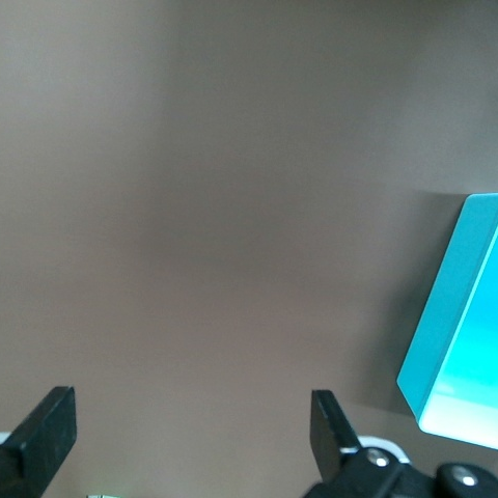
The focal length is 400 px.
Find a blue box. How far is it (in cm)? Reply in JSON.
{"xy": [475, 378], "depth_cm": 60.6}
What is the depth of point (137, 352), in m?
0.60
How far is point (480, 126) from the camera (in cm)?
52.4
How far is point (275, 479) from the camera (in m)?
0.65
